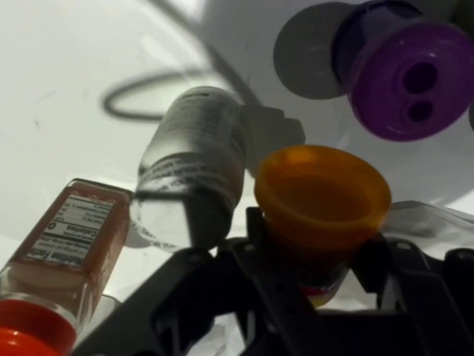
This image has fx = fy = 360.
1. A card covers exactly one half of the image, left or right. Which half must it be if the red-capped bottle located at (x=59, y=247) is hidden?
left
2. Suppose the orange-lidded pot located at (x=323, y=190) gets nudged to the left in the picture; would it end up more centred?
yes
